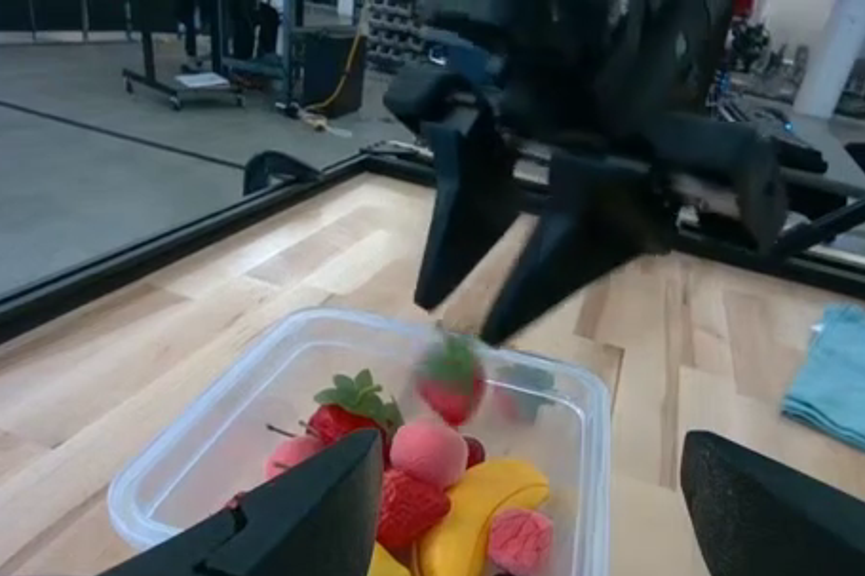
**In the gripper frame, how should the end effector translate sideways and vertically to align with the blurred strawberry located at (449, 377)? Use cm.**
Left 2.7cm, down 7.3cm.

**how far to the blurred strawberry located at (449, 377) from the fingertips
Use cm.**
22.6cm.

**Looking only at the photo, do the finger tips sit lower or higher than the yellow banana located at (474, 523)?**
Higher.

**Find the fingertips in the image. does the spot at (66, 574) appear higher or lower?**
Lower.

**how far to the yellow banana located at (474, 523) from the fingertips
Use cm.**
19.0cm.

